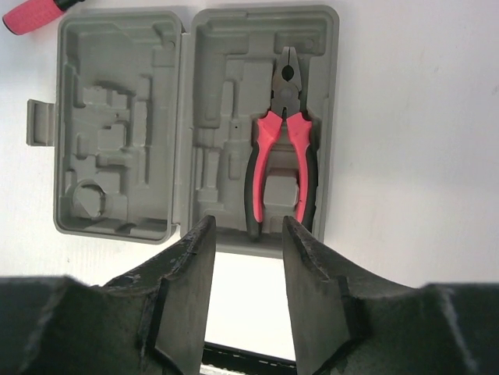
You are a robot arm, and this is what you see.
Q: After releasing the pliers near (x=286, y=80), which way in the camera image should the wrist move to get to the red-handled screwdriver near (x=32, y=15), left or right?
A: Left.
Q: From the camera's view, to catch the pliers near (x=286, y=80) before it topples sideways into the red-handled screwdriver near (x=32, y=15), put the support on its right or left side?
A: Left.
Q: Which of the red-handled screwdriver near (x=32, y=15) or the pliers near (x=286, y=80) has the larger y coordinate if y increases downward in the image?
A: The pliers.
